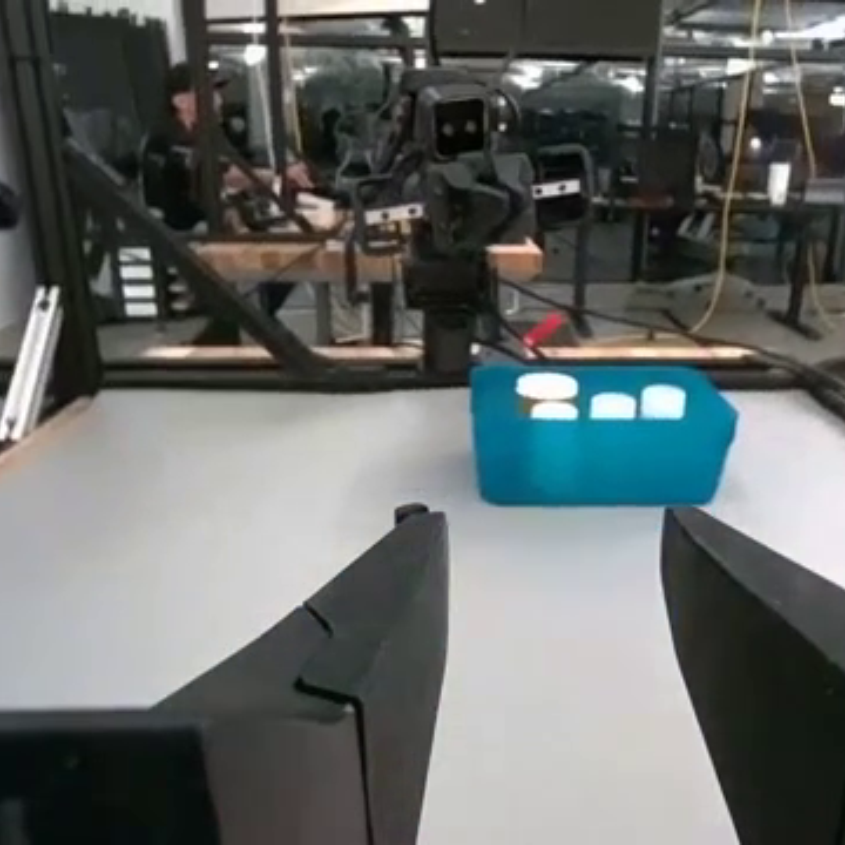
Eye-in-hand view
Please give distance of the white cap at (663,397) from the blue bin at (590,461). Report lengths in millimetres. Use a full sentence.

The distance separating the white cap at (663,397) and the blue bin at (590,461) is roughly 98 millimetres.

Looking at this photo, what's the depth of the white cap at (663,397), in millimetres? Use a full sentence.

Relative to the camera, the white cap at (663,397) sits at a depth of 602 millimetres.

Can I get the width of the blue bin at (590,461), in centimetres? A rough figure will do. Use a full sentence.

The span of the blue bin at (590,461) from edge to edge is 18 centimetres.

